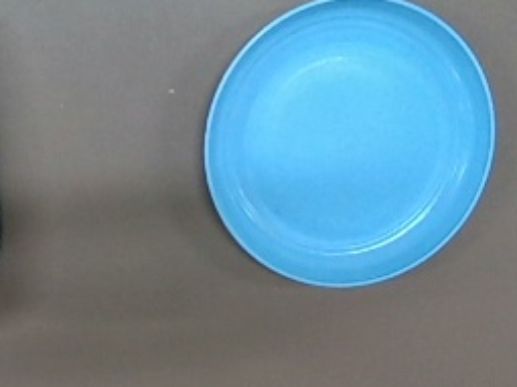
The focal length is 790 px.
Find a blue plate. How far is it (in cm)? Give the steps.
Location: (349, 144)
Opposite edges: (205, 140), (493, 140)
Size in pixels = 493 - 205 = 288 px
Real size ≈ 19.7 cm
Distance = focal length × real size / size in pixels = 790 × 19.7 / 288 = 54.0 cm
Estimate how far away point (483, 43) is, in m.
0.537
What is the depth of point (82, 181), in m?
0.559
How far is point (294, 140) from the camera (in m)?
0.550
